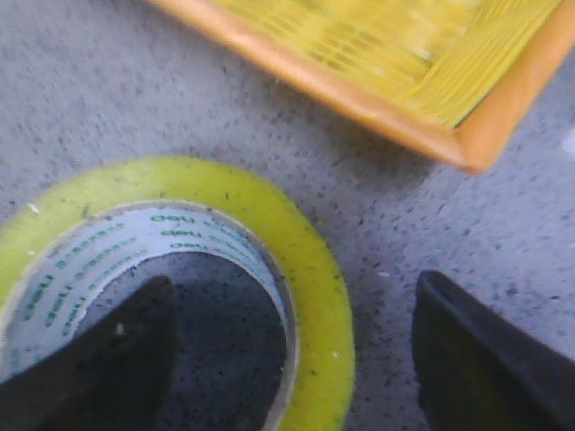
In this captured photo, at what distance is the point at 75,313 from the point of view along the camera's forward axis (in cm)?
18.4

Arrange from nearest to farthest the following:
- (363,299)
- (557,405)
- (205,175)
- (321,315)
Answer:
(557,405)
(321,315)
(205,175)
(363,299)

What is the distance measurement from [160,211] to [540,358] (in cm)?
11.0

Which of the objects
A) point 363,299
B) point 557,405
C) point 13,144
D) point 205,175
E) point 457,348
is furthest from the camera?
point 13,144

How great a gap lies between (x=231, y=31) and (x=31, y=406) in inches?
4.79

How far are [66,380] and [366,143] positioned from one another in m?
0.165

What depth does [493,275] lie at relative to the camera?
0.197 meters

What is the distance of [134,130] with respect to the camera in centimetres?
21.6

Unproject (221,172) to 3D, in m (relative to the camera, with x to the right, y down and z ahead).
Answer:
(-0.020, -0.013, 0.155)

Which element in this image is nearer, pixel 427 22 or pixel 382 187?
pixel 382 187

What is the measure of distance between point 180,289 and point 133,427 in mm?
108

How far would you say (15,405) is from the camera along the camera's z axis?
0.065 meters

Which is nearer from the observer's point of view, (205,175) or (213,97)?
(205,175)

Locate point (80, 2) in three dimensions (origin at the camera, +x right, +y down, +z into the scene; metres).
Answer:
(-0.096, -0.099, 0.239)

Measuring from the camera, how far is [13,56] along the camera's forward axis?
0.228 metres

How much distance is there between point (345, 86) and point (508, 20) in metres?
0.091

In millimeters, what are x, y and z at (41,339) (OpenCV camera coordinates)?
(-75, 38, 162)

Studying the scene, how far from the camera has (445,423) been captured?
99mm

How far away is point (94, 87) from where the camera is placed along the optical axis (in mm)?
223

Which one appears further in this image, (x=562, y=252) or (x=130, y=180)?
(x=562, y=252)

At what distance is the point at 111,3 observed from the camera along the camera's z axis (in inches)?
9.40

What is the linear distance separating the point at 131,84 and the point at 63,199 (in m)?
0.087

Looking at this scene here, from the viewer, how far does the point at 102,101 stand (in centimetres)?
22.0
